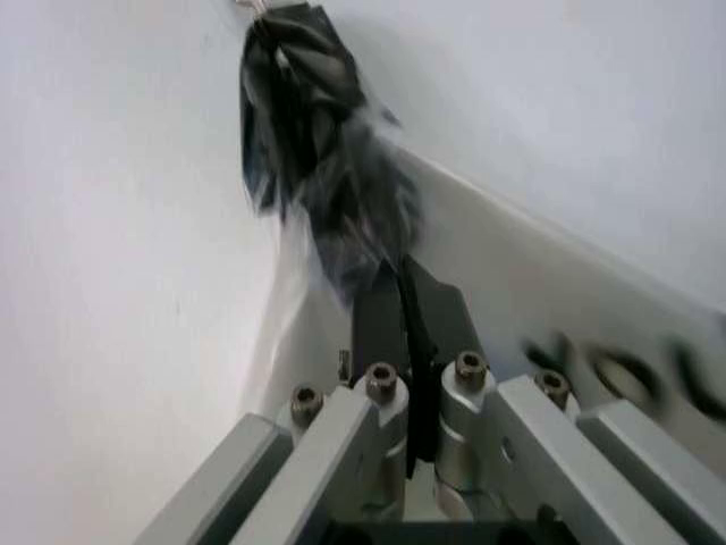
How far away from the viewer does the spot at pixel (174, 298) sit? about 24 centimetres
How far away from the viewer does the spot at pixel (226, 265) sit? about 22 centimetres
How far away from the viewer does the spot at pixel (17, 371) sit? about 28 centimetres
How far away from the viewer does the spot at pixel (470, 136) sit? about 18 centimetres
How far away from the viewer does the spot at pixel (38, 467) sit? about 30 centimetres
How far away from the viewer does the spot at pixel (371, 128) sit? about 16 centimetres
